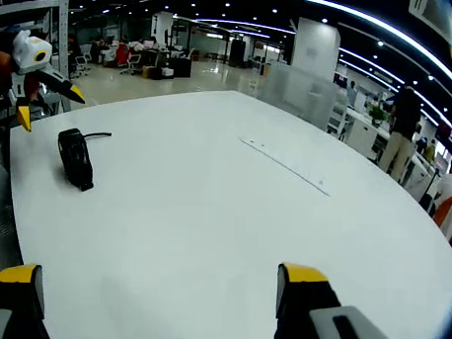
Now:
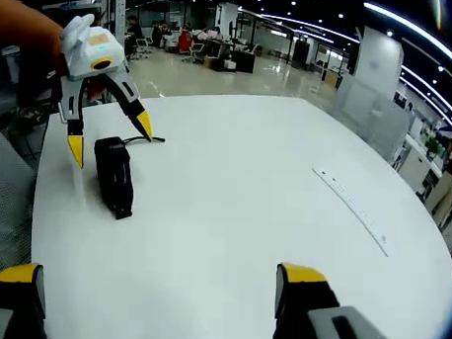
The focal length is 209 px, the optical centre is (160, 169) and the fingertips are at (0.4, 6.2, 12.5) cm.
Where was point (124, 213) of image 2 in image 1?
[87, 186]
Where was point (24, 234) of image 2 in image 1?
[7, 231]
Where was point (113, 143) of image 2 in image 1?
[72, 132]
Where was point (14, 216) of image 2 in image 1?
out of view
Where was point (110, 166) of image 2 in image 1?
[72, 149]
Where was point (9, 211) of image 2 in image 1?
out of view
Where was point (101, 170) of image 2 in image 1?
[65, 154]
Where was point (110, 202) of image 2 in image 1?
[74, 179]
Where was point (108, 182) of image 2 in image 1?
[71, 161]
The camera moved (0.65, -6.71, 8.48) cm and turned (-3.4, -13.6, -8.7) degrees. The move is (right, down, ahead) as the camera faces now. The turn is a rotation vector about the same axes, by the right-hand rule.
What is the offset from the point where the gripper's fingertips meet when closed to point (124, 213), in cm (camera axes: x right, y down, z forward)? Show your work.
Same point in image 1: (87, 186)
Lens distortion: small
Corrected for the turn = (87, 186) rotated by (3.4, 13.6, 8.7) degrees = (139, 166)
Parallax in y = 166 − 213 = -47 px
Pixels from centre = 166 − 169 = -3 px
Depth = (focal length × move down − pixels from centre × move ahead) / parallax = (209 × (-6.71) − (-3) × 8.48) / (-47) = (-1402.39 − (-25.44)) / (-47) = -1376.95 / (-47) = 29.3 cm
Right of the camera ≈ -5.2 cm
Down from the camera ≈ 6.3 cm
Offset = (right, down, depth) − fingertips = (-5.2, 6.3, 29.3) − (0.4, 6.2, 12.5) = (-5.6, 0.1, 16.8) cm
Between the fingers? no
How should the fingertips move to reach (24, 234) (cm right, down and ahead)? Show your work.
Same point in image 1: (7, 231)
Lens distortion: too large to triangulate
Estimated depth ≈ 25.9 cm
Right of the camera ≈ -20.9 cm
Down from the camera ≈ 10.0 cm
Offset = (right, down, depth) − fingertips = (-20.9, 10.0, 25.9) − (0.4, 6.2, 12.5) = (-21.3, 3.8, 13.4) cm
Between the fingers? no
